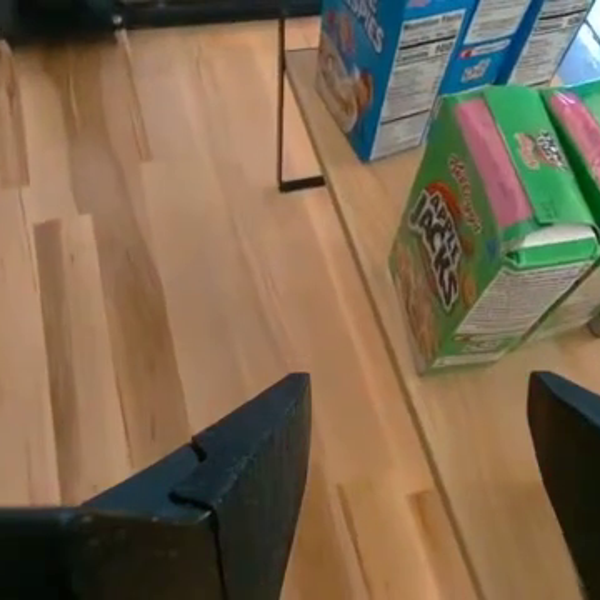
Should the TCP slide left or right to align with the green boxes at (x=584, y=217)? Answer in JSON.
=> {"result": "right"}
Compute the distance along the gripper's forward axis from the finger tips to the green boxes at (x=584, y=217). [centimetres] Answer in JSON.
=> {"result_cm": 7.9}
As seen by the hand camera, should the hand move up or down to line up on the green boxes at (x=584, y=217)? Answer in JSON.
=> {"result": "up"}
